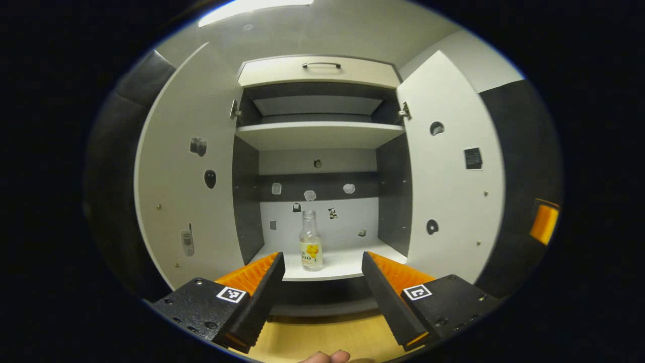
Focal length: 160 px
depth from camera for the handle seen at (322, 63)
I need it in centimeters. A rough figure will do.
36 centimeters

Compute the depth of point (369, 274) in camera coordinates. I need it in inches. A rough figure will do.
5 inches

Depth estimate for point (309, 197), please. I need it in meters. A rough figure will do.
0.63 meters

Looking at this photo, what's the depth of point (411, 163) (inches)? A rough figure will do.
15 inches

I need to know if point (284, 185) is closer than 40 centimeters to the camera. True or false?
false

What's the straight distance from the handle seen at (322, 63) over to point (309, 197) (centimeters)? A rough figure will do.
55 centimeters

